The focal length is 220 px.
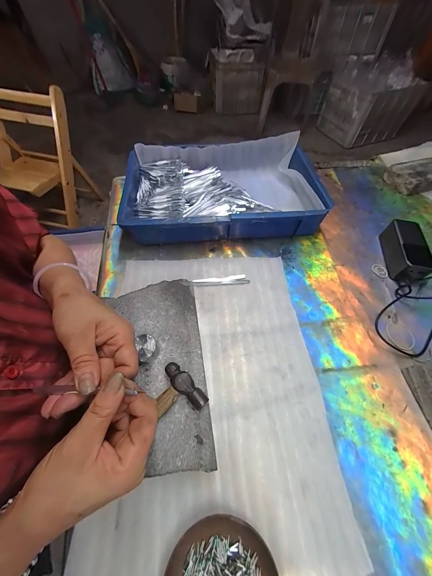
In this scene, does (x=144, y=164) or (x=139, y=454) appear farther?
(x=144, y=164)

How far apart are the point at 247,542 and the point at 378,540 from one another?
0.494 feet

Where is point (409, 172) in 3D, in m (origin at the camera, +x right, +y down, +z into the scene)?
(0.521, -0.311, 0.586)

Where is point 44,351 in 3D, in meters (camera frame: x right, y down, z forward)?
(-0.186, 0.069, 0.236)

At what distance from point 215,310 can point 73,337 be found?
235 mm

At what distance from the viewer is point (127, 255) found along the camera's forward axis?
0.461 meters

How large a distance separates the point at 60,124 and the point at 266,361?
1.362 metres

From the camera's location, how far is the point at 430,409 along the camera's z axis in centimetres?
30.6

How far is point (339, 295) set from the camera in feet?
1.381

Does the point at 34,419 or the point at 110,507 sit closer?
the point at 34,419

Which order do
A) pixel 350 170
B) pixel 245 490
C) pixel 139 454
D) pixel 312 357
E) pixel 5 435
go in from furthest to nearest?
pixel 350 170
pixel 312 357
pixel 245 490
pixel 5 435
pixel 139 454

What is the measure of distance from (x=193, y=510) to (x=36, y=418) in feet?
0.659

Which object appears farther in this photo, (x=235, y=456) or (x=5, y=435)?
(x=235, y=456)

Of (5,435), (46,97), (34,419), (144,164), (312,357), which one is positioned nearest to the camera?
(5,435)

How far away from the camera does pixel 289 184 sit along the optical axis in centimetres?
58.0

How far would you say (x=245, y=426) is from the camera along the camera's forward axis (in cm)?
29.7

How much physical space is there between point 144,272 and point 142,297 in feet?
0.371

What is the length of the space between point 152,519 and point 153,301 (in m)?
0.261

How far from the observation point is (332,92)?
1860 millimetres

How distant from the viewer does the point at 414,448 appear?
0.294m

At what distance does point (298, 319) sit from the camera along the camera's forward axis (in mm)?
388

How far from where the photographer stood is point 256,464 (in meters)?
0.271

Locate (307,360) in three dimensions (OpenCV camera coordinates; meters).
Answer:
(0.146, 0.116, 0.349)
